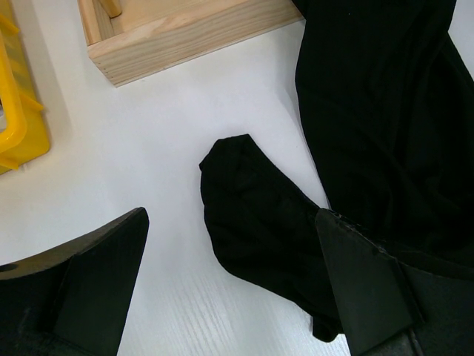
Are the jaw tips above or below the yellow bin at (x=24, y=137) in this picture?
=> below
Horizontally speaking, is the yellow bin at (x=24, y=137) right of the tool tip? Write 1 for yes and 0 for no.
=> 0
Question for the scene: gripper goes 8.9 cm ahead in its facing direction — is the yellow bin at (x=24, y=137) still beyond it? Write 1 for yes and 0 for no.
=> 1
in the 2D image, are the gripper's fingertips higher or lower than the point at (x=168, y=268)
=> higher
